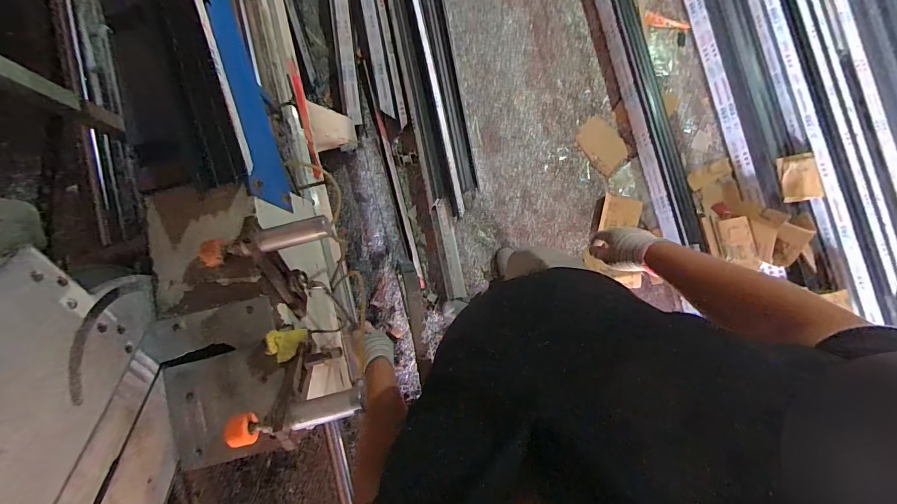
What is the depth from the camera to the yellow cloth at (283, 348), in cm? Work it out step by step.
Edge pixels: (264, 339), (307, 339)
Actual span across the view: about 6.4 cm
Span in the image = 307 - 264 = 43 px
Focal length: about 390 px
Depth = focal length * actual span / span in the image = 390 * 6.4 / 43 = 58.0 cm
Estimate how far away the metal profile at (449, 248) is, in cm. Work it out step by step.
Edge pixels: (438, 199), (458, 298)
Actual span across the view: about 39.6 cm
Span in the image = sqrt((458 - 438)^2 + (298 - 199)^2) = 101 px
Depth = focal length * actual span / span in the image = 390 * 39.6 / 101 = 152.9 cm
